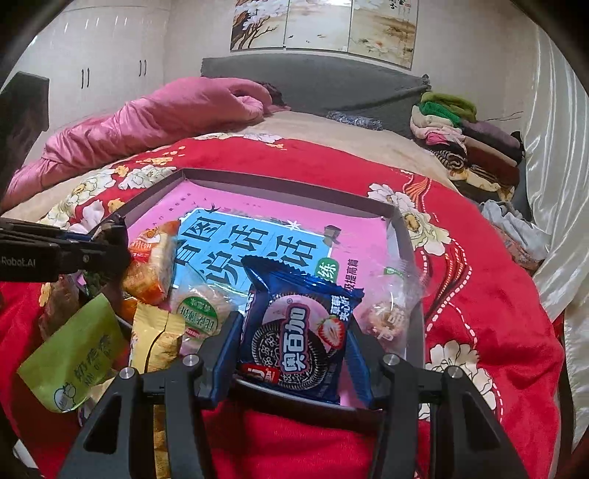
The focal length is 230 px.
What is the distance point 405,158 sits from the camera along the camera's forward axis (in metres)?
0.686

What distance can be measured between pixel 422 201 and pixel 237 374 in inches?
16.68

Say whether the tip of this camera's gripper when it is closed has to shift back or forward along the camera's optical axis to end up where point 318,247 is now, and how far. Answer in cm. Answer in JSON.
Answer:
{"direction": "forward", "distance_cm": 8.8}

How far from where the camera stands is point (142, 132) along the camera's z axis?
51.3 centimetres

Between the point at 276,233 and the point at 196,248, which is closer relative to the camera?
the point at 196,248

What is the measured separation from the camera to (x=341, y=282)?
0.609 ft

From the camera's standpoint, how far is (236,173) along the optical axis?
0.910 feet

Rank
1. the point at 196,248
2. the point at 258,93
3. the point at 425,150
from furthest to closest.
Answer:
the point at 425,150 > the point at 258,93 > the point at 196,248

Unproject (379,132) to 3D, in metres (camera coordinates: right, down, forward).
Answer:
(0.577, -0.824, 1.246)

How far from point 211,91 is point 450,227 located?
80.3cm

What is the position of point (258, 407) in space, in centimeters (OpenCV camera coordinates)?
(-1.8, 8.0, 10.0)

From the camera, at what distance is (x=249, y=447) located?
86 mm

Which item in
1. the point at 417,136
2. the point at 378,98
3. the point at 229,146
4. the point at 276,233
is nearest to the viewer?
the point at 276,233

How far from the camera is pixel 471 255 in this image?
0.225 m

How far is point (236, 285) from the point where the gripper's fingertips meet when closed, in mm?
64

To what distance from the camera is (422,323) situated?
123mm

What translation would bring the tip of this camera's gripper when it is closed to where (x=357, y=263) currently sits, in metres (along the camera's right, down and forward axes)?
(0.059, -0.032, 0.074)

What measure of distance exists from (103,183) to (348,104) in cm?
187.3

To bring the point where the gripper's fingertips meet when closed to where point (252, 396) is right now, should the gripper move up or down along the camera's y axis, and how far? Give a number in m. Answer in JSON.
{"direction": "down", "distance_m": 0.032}

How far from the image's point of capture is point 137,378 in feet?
0.192

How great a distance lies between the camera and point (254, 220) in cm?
24.3

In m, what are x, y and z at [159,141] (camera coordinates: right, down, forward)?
(-0.430, -0.380, 0.572)

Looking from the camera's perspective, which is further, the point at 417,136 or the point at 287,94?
the point at 287,94

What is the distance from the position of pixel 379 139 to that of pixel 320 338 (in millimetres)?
1167

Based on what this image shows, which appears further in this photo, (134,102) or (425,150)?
(425,150)

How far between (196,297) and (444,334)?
18.2 centimetres

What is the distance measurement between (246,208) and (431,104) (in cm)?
170.4
